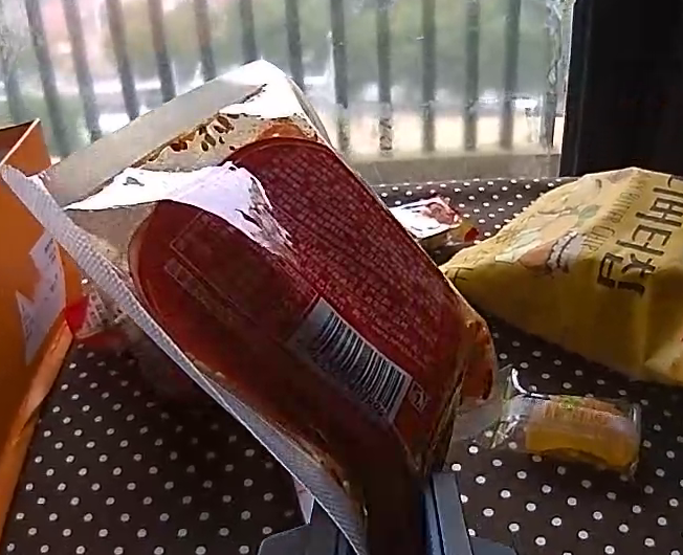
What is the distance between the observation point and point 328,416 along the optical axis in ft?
0.35

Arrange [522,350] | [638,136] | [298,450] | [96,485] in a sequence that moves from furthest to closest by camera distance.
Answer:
[638,136] > [522,350] > [96,485] > [298,450]

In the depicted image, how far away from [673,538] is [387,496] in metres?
0.17

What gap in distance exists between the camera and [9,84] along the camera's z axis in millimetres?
597

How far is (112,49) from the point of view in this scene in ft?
1.95

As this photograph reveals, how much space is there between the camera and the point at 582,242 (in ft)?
0.95

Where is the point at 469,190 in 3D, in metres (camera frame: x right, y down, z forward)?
(0.089, -0.062, 0.442)

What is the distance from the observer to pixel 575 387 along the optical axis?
0.28 m

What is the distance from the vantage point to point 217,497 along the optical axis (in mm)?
246

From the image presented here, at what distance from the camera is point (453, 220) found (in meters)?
0.39

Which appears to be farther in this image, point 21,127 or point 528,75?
point 528,75

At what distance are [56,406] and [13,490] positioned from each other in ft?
0.17

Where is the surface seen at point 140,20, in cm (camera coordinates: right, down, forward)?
(-19.9, -25.4, 57.9)

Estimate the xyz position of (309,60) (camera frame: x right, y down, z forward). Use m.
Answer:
(-0.033, -0.216, 0.618)

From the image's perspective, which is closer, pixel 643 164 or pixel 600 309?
pixel 600 309

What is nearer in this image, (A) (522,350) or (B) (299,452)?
(B) (299,452)

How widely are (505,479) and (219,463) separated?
0.389 feet

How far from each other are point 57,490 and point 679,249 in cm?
30.0

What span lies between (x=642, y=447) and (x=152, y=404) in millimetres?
222

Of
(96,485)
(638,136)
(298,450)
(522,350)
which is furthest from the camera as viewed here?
(638,136)

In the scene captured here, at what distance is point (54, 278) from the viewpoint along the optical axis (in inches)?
12.40

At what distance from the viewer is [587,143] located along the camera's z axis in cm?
63.2

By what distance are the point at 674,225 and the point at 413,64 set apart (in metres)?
0.40
